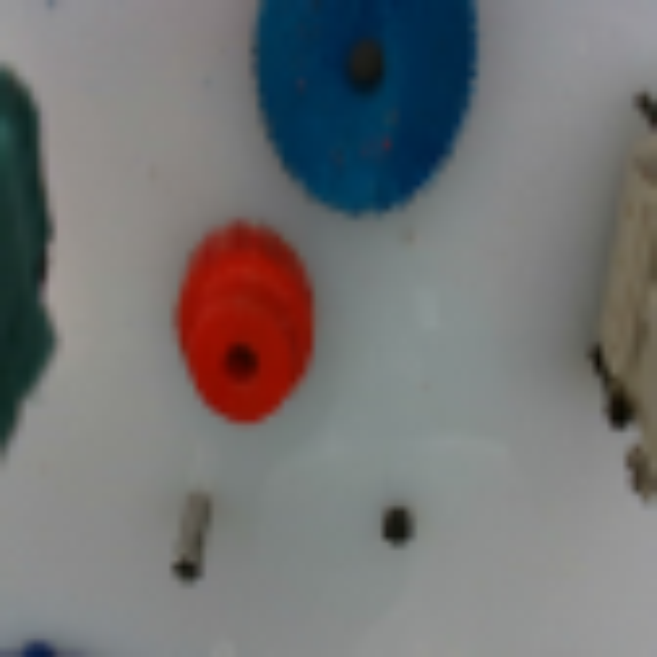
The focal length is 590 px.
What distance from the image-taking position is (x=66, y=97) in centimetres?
23.3

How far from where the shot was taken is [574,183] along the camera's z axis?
230 millimetres

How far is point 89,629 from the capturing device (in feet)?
1.073

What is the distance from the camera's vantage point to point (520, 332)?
0.828 ft

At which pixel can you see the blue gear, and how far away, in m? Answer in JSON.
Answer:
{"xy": [363, 89], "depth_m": 0.199}

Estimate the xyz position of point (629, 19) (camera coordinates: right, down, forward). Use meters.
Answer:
(0.119, -0.124, 0.209)

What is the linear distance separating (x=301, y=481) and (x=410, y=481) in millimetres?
53

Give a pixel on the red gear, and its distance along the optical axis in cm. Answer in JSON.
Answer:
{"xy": [246, 324], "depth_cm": 21.5}

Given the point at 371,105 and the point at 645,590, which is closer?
the point at 371,105

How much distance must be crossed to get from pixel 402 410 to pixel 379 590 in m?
0.109

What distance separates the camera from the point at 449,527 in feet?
0.937

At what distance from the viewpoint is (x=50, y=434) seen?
278 millimetres

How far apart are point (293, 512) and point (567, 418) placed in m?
0.140

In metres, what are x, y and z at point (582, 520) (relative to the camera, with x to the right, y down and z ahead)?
(0.129, 0.098, 0.283)

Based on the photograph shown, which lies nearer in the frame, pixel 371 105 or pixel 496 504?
pixel 371 105

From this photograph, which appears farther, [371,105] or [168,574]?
[168,574]

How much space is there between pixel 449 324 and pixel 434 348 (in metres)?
0.012

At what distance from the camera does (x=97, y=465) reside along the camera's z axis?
0.282 m

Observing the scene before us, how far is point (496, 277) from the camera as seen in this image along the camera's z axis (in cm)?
24.5
